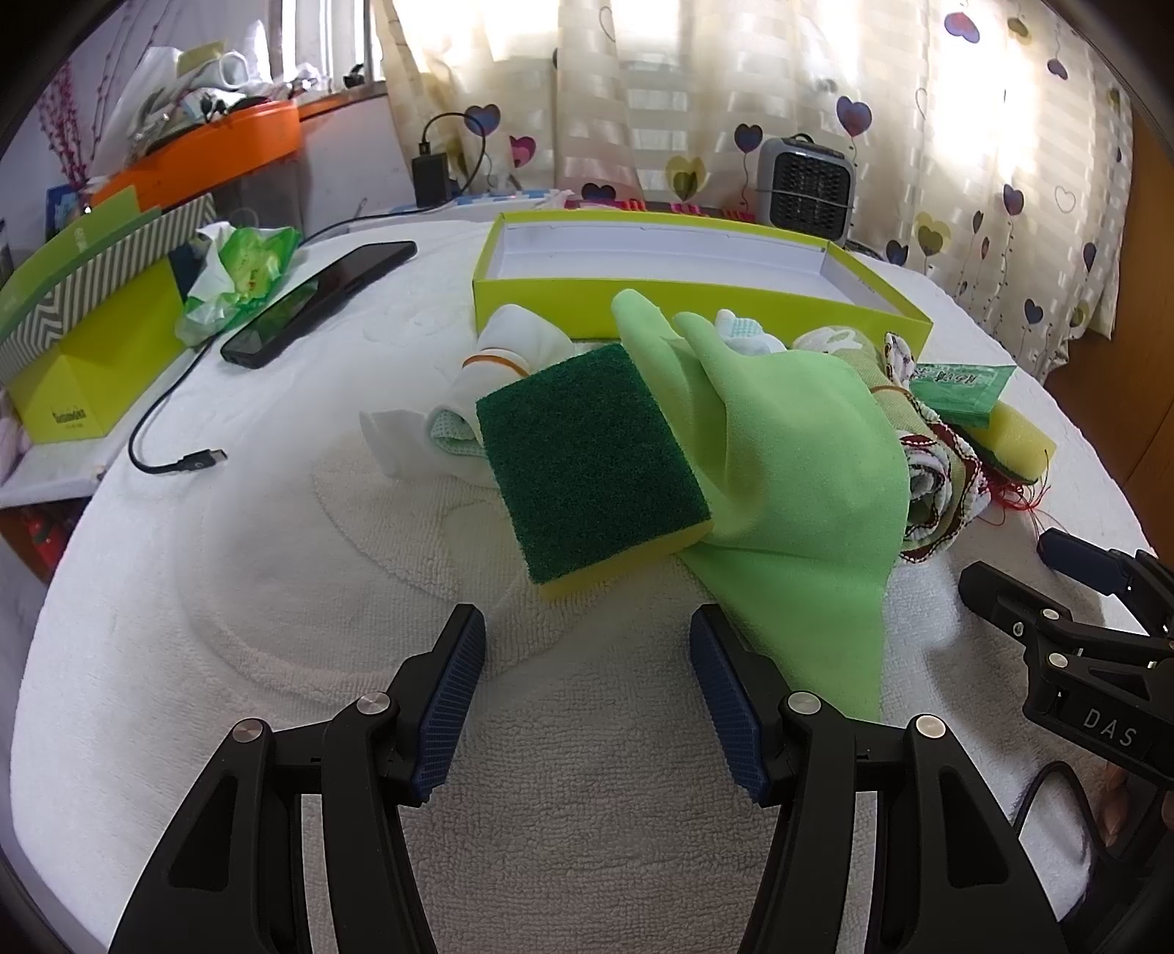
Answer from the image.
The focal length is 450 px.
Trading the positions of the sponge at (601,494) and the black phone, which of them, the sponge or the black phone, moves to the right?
the black phone

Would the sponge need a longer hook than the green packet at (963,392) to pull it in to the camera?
no

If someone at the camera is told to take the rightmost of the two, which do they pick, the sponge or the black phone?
the sponge

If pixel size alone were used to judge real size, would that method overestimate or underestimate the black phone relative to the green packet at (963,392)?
underestimate

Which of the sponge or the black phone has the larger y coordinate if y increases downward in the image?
the sponge

